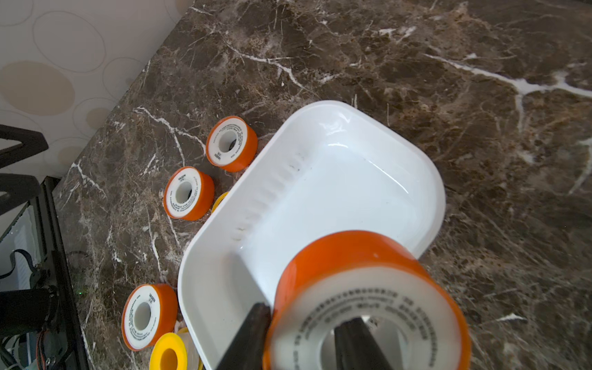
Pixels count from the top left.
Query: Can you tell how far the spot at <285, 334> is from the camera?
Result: 7.9 cm
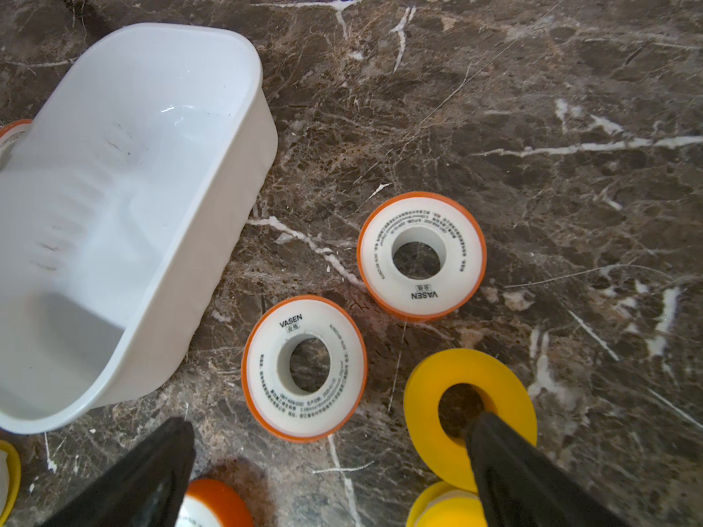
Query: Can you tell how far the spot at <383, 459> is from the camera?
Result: 16.7 cm
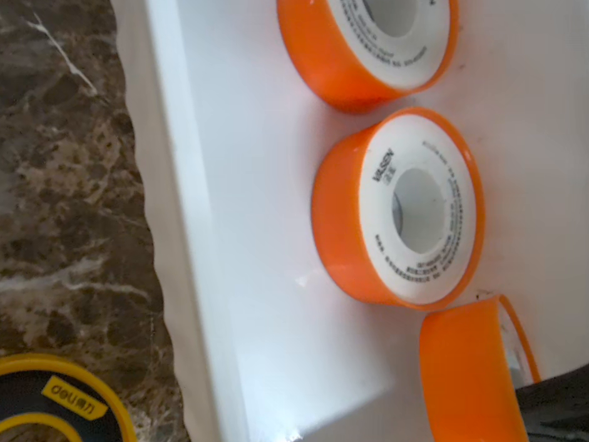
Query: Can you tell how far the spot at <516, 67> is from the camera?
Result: 18.4 cm
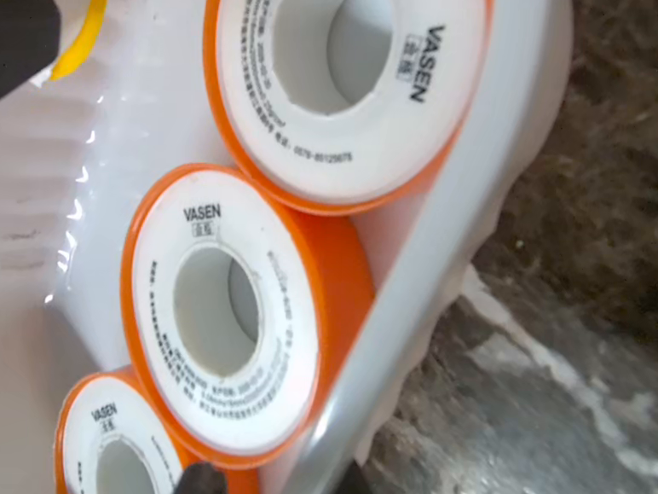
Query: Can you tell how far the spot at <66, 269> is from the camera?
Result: 23.1 cm
